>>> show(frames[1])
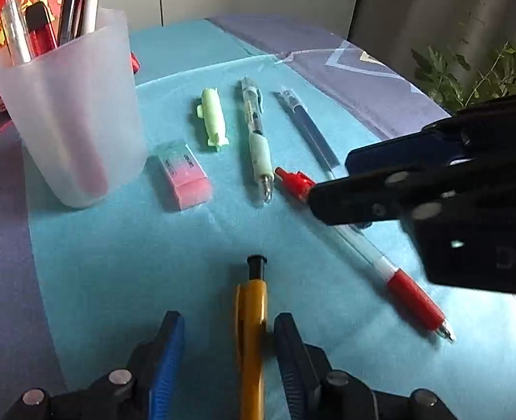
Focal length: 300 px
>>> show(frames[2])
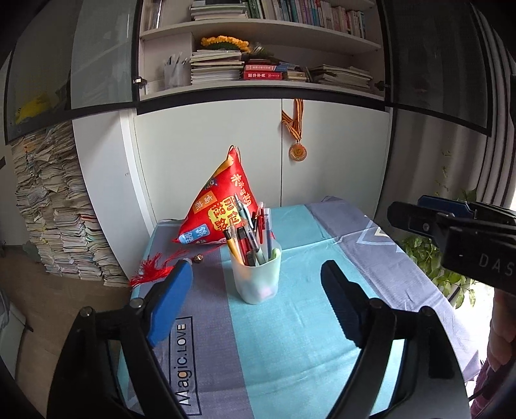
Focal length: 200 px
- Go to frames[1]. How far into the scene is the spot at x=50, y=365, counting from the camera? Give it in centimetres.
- 9.6 cm
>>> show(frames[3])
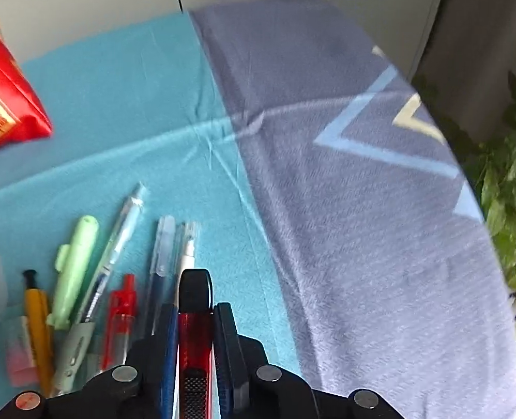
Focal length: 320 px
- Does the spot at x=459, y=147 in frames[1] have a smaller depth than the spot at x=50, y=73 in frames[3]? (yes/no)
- Yes
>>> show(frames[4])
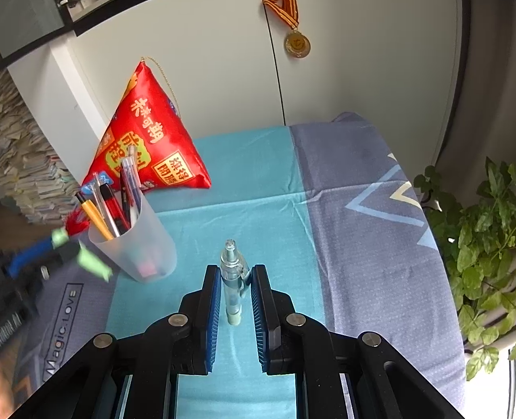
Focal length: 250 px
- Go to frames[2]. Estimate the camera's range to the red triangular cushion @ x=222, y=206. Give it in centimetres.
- 36.2 cm
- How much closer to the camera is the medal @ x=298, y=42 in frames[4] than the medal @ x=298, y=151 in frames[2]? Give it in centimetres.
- 22.5 cm
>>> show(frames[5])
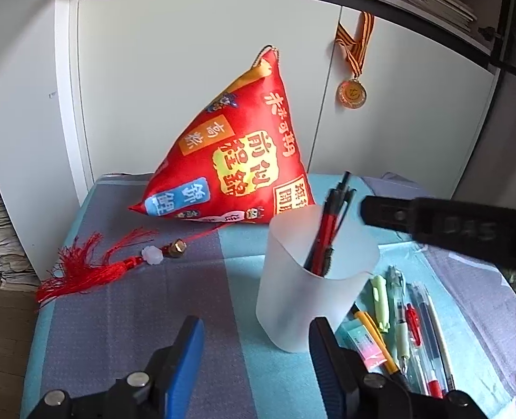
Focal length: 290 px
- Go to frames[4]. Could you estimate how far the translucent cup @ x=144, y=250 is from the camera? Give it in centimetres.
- 23.2 cm
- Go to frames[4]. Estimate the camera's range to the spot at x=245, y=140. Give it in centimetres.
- 42.7 cm
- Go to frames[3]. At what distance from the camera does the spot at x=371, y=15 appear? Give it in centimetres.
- 53.5 cm
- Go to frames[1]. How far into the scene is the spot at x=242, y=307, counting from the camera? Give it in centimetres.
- 12.0 cm
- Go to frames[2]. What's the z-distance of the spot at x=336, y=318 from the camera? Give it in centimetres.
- 25.8 cm
